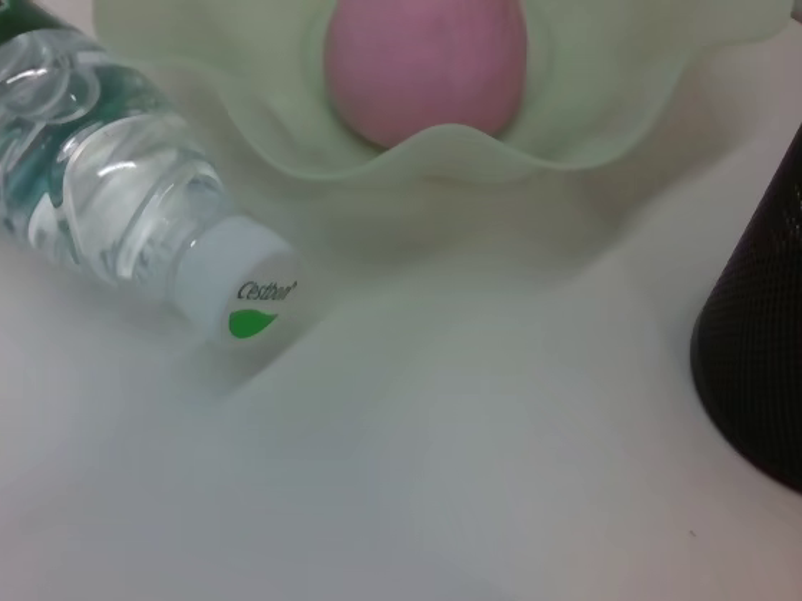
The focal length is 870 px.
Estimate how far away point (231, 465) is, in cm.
23.3
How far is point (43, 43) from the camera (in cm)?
24.0
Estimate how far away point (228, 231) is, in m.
0.219
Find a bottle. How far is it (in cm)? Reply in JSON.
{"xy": [50, 132], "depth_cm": 22.8}
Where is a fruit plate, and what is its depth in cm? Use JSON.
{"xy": [609, 58], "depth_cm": 29.3}
